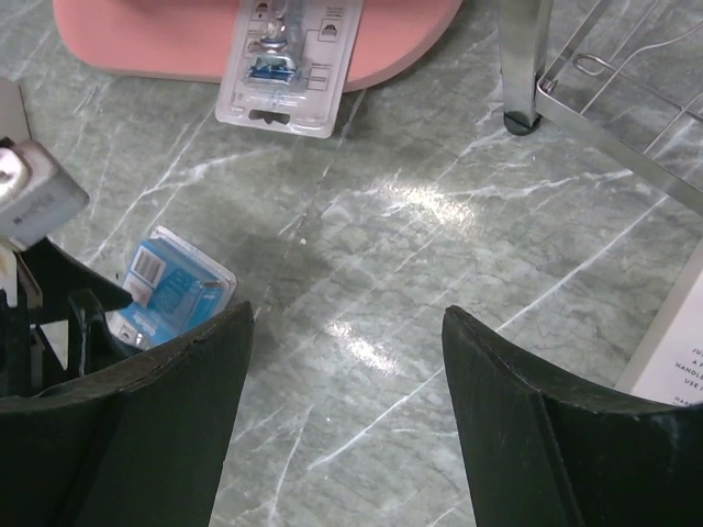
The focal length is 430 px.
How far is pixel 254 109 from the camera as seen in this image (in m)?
0.323

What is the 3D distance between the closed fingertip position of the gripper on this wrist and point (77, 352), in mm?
161

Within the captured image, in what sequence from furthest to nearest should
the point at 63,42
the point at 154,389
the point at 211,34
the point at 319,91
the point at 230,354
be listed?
1. the point at 63,42
2. the point at 211,34
3. the point at 319,91
4. the point at 230,354
5. the point at 154,389

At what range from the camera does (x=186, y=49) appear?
352mm

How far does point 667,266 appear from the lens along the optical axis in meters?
0.253

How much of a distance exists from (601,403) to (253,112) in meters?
0.313

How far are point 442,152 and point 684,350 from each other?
0.184 m

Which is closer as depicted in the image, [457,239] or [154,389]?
[154,389]

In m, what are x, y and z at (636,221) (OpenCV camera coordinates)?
(0.168, -0.024, 0.259)

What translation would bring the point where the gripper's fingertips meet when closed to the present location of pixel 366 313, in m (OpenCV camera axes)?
(0.010, 0.020, 0.168)

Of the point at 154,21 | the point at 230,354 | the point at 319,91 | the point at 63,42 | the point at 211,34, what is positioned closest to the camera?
the point at 230,354

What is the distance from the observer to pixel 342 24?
0.984 ft

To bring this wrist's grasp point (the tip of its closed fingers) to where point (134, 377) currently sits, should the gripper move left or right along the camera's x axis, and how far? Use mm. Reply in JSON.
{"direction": "left", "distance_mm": 38}

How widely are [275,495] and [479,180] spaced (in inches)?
11.23

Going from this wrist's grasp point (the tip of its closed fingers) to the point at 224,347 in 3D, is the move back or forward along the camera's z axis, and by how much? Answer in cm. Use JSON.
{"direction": "back", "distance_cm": 2.9}

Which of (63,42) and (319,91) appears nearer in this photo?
(319,91)

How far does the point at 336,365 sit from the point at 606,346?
0.595 ft

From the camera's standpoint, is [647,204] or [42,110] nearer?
[647,204]

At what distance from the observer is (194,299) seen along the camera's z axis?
34.4cm

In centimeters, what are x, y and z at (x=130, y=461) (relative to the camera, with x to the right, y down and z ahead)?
(-3.9, 3.4, 7.2)

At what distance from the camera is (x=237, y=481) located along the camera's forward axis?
0.350 meters

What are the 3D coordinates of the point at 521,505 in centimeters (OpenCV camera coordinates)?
(2.9, 4.4, 7.6)

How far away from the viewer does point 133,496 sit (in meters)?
0.075

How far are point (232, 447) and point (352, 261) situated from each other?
0.185 meters

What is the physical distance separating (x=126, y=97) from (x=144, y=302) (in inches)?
8.01

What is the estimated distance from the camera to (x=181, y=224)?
0.381 metres

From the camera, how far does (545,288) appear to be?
276 millimetres
